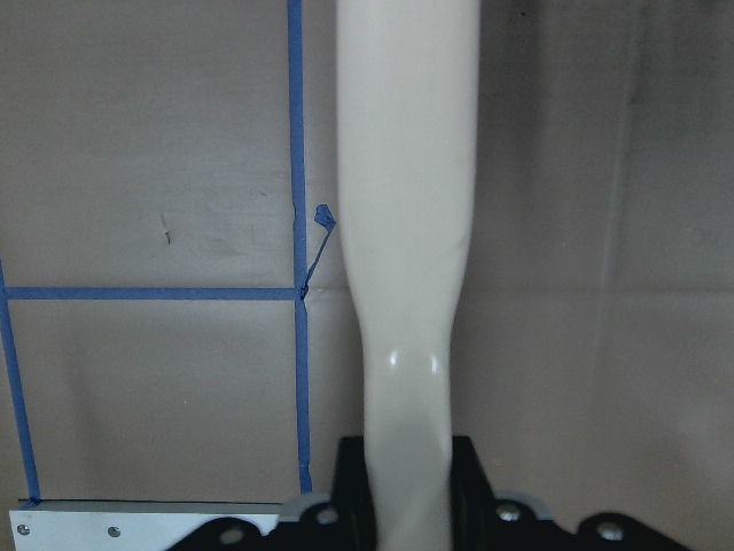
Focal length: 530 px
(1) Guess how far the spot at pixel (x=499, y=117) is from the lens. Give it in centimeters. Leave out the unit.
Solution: 38.9
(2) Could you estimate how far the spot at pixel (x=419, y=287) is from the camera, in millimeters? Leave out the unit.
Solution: 143
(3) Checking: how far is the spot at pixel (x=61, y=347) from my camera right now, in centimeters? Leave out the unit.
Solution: 43.2
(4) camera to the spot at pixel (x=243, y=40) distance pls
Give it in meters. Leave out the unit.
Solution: 0.377
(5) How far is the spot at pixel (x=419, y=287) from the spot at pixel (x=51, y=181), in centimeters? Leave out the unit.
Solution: 36.9
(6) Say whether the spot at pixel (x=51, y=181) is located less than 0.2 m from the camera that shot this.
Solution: No
